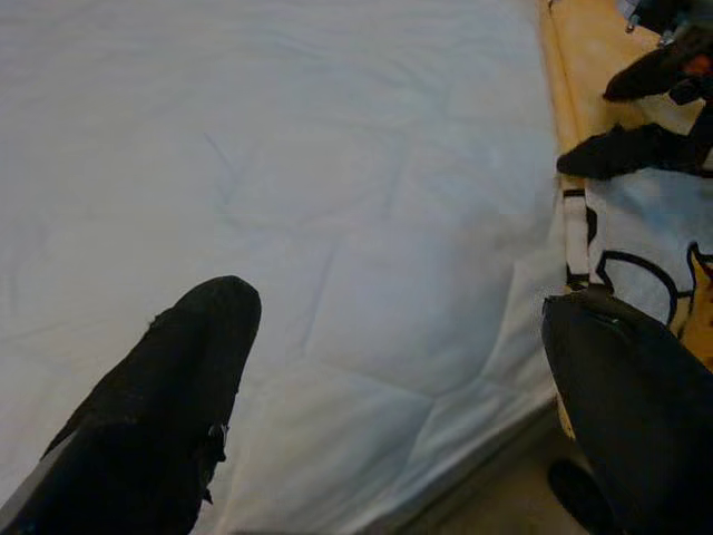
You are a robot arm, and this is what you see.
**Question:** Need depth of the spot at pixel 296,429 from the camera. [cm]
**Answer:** 25.9 cm

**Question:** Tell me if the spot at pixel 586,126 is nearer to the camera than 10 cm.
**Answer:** No

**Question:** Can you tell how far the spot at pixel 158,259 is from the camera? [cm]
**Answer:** 31.7 cm

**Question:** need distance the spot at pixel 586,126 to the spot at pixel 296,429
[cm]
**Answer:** 27.2 cm

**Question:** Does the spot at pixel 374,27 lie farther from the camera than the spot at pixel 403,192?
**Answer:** Yes

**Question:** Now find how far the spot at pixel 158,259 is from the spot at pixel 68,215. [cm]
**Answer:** 10.3 cm

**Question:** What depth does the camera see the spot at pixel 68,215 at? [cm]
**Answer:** 35.5 cm

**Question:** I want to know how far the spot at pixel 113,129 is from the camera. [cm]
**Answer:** 41.1 cm

